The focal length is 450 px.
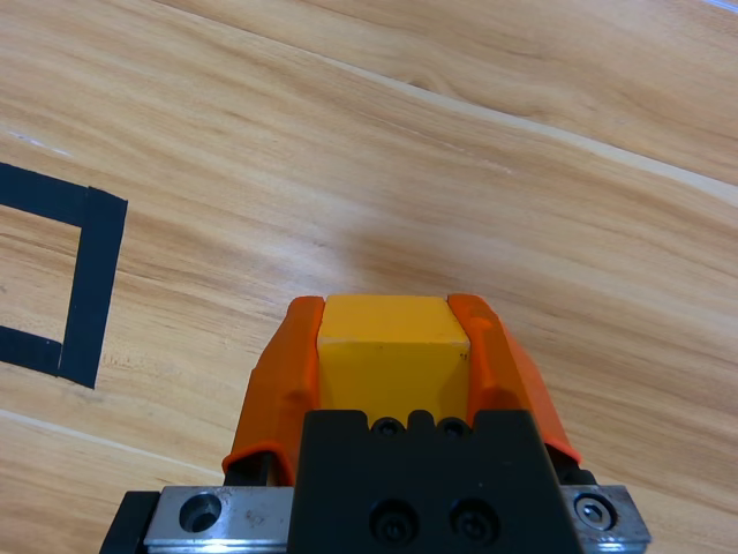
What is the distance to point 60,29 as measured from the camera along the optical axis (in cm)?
19.8

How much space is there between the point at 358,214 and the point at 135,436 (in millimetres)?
170

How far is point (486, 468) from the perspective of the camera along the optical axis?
0.238 ft

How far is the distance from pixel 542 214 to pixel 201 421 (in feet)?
0.663

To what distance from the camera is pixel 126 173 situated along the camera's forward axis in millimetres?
211

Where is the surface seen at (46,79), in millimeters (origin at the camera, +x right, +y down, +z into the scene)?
(-146, -94, 202)

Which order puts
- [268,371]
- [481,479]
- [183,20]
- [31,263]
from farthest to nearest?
[31,263] > [183,20] > [268,371] > [481,479]

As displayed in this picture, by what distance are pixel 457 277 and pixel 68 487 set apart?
24.5cm

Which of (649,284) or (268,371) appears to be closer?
(268,371)

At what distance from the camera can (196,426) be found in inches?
9.47

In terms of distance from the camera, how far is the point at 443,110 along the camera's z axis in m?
0.200

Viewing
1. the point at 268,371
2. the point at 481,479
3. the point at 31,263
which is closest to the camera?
the point at 481,479

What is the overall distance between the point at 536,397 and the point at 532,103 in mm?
147

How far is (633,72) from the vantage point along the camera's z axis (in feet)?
0.633

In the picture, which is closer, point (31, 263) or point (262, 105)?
point (262, 105)

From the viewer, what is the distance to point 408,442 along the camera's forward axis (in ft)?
0.253

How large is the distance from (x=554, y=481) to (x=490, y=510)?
1.2cm

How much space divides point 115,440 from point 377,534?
232 millimetres

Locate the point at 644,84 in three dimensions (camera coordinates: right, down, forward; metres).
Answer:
(0.119, -0.087, 0.194)

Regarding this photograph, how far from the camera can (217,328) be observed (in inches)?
8.95

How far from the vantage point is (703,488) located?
239 mm

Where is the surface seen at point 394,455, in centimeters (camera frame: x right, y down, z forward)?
(0.4, 2.8, 7.5)

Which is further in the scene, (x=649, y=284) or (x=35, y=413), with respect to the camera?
(x=35, y=413)
